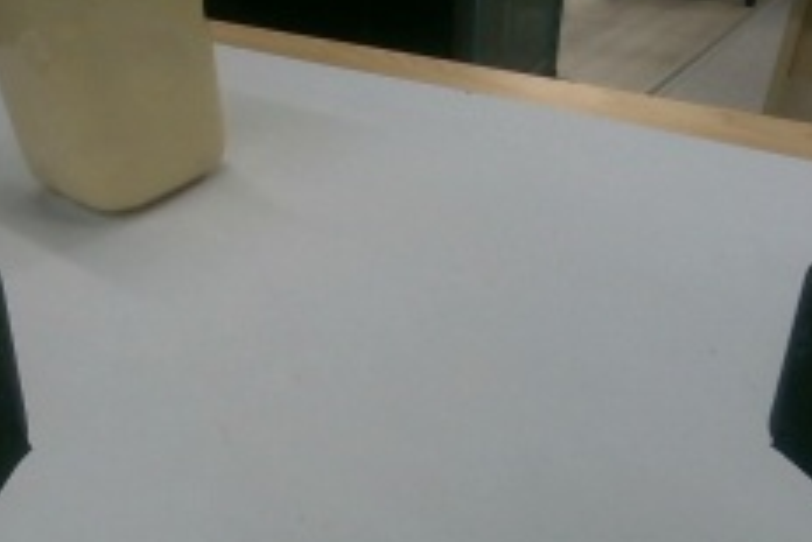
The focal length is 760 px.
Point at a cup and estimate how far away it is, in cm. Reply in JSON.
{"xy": [103, 61], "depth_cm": 32.0}
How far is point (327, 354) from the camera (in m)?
0.272
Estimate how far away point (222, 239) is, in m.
0.345
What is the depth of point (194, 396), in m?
0.258
